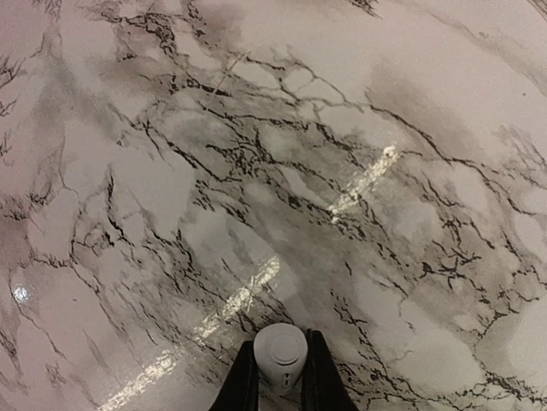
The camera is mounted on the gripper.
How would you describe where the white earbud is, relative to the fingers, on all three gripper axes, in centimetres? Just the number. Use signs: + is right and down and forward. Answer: +0.3, -1.7, -0.9
